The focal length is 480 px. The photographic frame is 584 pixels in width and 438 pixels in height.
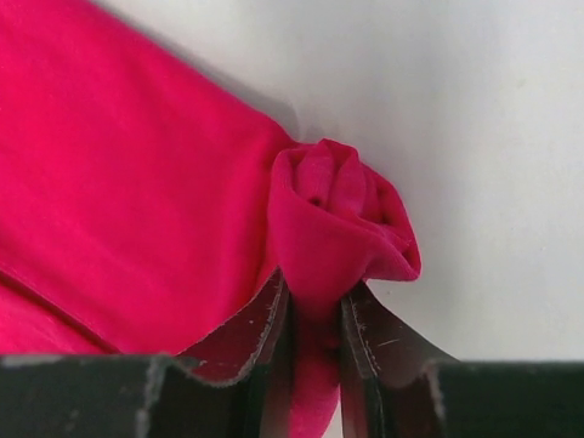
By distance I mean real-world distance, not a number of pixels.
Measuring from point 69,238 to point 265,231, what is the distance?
3.40 inches

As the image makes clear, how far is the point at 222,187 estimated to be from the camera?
0.159 meters

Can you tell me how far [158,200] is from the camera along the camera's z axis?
170mm

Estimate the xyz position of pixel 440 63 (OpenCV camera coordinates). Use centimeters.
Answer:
(3.9, -4.1, 12.3)

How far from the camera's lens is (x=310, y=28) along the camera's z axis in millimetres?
133

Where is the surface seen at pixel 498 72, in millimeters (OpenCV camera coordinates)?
(53, -37, 118)

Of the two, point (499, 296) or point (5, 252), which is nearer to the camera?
point (499, 296)

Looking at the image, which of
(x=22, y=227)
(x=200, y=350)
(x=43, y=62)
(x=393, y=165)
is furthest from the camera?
(x=22, y=227)

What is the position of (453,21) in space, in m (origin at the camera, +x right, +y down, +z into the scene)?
(0.041, -0.050, 0.118)

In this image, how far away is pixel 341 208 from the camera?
13.4 centimetres

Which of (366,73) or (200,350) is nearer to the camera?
(200,350)

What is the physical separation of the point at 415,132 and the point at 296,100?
0.120ft

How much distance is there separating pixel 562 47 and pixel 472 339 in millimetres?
89

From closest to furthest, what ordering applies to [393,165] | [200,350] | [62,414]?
[62,414]
[200,350]
[393,165]

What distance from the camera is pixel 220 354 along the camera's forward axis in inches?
3.14

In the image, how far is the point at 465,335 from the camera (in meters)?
0.149

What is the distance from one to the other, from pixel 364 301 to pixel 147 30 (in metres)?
0.110

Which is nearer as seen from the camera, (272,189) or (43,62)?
(272,189)

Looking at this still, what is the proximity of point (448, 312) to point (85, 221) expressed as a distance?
0.451 feet

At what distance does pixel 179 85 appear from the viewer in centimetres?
15.0

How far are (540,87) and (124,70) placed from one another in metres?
0.124

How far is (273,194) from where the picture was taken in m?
0.141

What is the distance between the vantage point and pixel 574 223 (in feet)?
0.406
